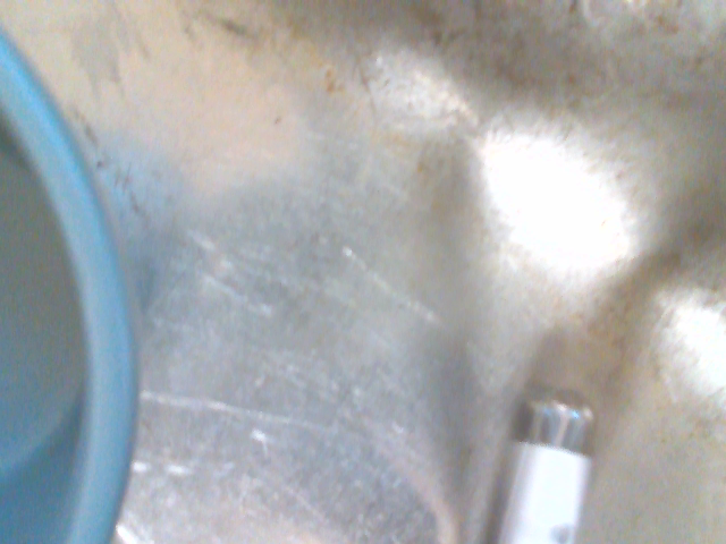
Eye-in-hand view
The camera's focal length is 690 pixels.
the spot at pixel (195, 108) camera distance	15.1 cm.
